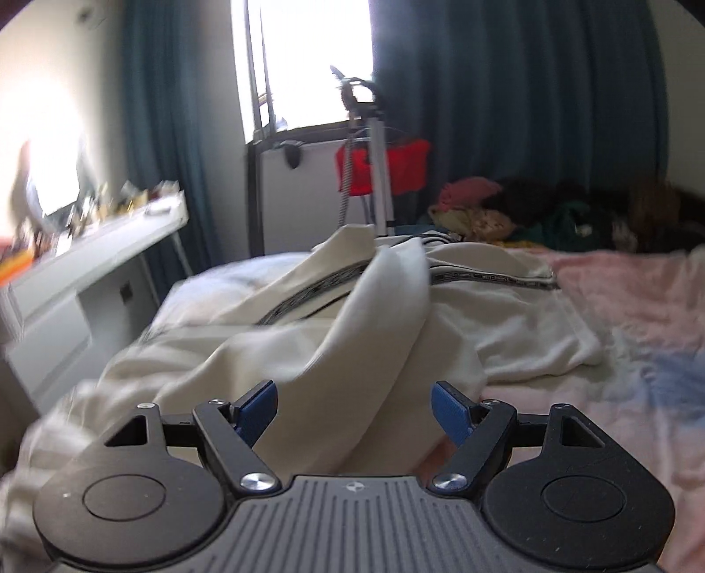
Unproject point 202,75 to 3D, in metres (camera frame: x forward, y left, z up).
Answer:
(1.496, 0.954, 1.448)

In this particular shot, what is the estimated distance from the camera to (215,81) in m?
1.526

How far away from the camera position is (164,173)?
1.624 meters

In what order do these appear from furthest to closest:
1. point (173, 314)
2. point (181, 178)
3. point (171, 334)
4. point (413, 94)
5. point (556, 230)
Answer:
1. point (181, 178)
2. point (413, 94)
3. point (556, 230)
4. point (173, 314)
5. point (171, 334)

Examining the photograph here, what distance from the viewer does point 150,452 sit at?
0.062 m

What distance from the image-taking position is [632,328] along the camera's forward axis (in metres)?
0.367

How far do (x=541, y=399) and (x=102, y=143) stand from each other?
2284 mm

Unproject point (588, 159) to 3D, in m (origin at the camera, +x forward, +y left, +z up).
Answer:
(1.262, -1.220, 0.774)

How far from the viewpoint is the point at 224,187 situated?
5.954ft

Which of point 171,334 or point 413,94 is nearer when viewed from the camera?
point 171,334

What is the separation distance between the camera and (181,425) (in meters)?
0.084

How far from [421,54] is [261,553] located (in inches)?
70.20

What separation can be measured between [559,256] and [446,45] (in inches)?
53.16

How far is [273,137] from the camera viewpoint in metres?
1.716

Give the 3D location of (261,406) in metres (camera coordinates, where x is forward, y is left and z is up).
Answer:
(0.119, 0.036, -0.038)

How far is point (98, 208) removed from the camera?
1191 millimetres

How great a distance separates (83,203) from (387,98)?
165.5cm

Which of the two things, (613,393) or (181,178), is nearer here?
(613,393)

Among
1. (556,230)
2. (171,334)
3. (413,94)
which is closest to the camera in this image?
(171,334)

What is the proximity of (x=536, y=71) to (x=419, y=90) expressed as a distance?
644mm

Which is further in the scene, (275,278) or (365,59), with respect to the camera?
(365,59)

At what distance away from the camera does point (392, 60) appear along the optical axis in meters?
1.276

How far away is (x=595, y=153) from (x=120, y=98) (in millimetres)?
2864
